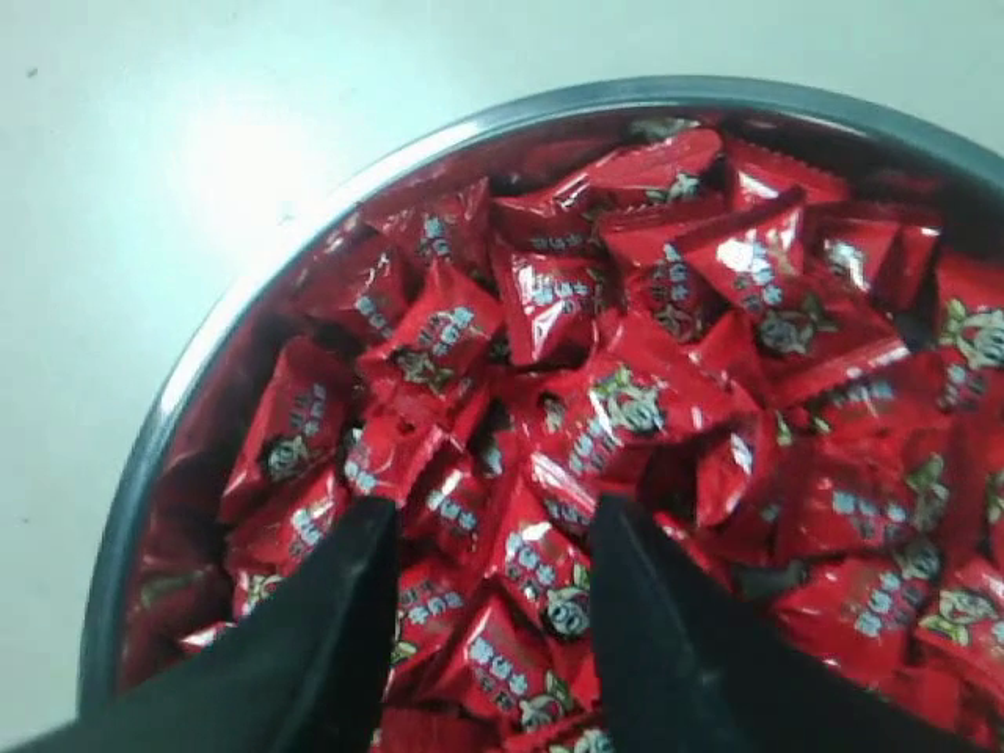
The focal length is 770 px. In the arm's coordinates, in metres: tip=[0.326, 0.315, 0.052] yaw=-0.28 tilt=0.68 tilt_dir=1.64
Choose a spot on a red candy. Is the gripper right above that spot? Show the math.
Red candy: pixel (542, 573)
Going straight down, the gripper lands at: (552, 553)
Offset right in the image ≈ -0.002 m
Offset up in the image ≈ -0.004 m
Image right, in the arm's axes = (cos(yaw), sin(yaw)) = (cos(-0.28), sin(-0.28)) = (0.961, -0.276)
Image up, in the arm's axes = (-sin(yaw), cos(yaw)) = (0.276, 0.961)
Move = offset right * image right + offset up * image up = -0.002 * (0.961, -0.276) + (-0.004) * (0.276, 0.961) = (-0.003, -0.003) m
New position = tip + move = (0.326, 0.315) + (-0.003, -0.003) = (0.323, 0.312) m
Distance to move = sqrt((-0.003)^2 + (-0.003)^2) = 0.004 m
Lined up (within 0.02 m)? 0.004 < 0.02, so yes
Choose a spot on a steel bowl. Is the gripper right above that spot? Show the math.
Steel bowl: pixel (190, 369)
Going straight down, the gripper lands at: (552, 553)
Offset right in the image ≈ -0.085 m
Offset up in the image ≈ 0.041 m
Image right, in the arm's axes = (cos(yaw), sin(yaw)) = (cos(-0.28), sin(-0.28)) = (0.961, -0.276)
Image up, in the arm's axes = (-sin(yaw), cos(yaw)) = (0.276, 0.961)
Move = offset right * image right + offset up * image up = -0.085 * (0.961, -0.276) + 0.041 * (0.276, 0.961) = (-0.070, 0.063) m
New position = tip + move = (0.326, 0.315) + (-0.070, 0.063) = (0.256, 0.378) m
Distance to move = sqrt((-0.070)^2 + 0.063^2) = 0.094 m
Lined up (within 0.02 m)? 0.094 >= 0.02, so no
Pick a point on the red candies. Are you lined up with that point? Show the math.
Red candies: pixel (628, 400)
Going straight down, the gripper lands at: (552, 553)
Offset right in the image ≈ 0.018 m
Offset up in the image ≈ 0.031 m
Image right, in the arm's axes = (cos(yaw), sin(yaw)) = (cos(-0.28), sin(-0.28)) = (0.961, -0.276)
Image up, in the arm's axes = (-sin(yaw), cos(yaw)) = (0.276, 0.961)
Move = offset right * image right + offset up * image up = 0.018 * (0.961, -0.276) + 0.031 * (0.276, 0.961) = (0.026, 0.025) m
New position = tip + move = (0.326, 0.315) + (0.026, 0.025) = (0.352, 0.340) m
Distance to move = sqrt(0.026^2 + 0.025^2) = 0.036 m
Lined up (within 0.02 m)? 0.036 >= 0.02, so no
